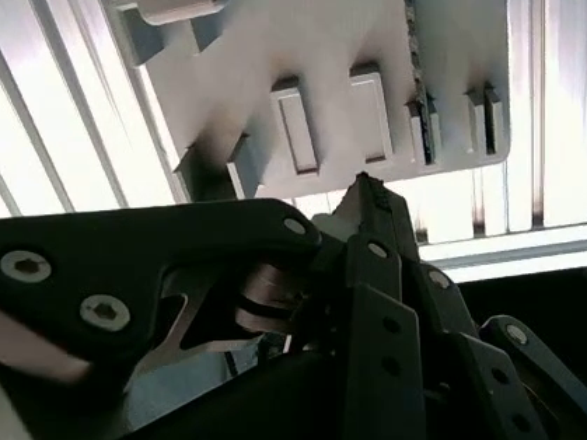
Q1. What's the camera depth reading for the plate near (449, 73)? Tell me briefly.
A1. Around 32.2 cm.

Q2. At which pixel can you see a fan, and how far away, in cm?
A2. I can't answer that: there isn't a fan in the photo.

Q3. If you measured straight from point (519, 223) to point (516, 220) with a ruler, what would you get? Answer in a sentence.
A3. My estimate is 0.3 cm.

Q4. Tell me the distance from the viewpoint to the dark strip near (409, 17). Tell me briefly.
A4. Maybe 30.1 cm.

